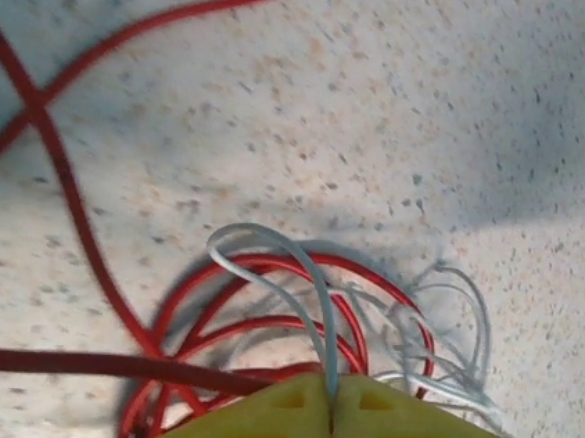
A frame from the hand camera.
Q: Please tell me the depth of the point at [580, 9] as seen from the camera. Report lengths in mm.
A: 226 millimeters.
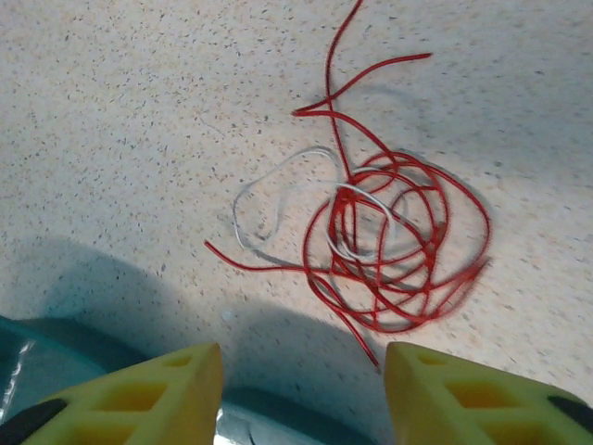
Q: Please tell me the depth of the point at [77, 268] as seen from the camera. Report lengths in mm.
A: 299 millimeters.
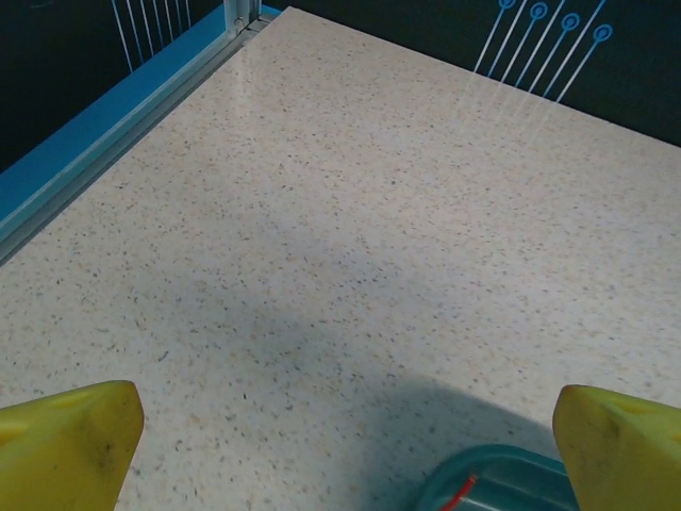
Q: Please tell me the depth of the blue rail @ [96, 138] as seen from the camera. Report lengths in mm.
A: 387 millimeters.
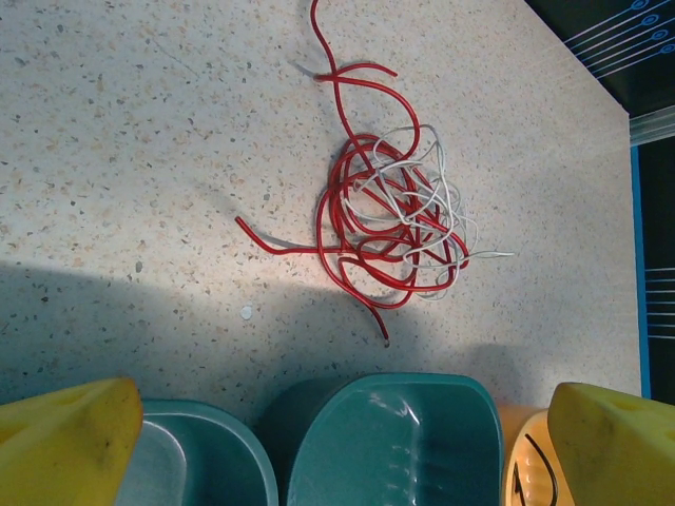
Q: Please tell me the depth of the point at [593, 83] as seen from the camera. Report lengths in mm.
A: 612 millimeters.
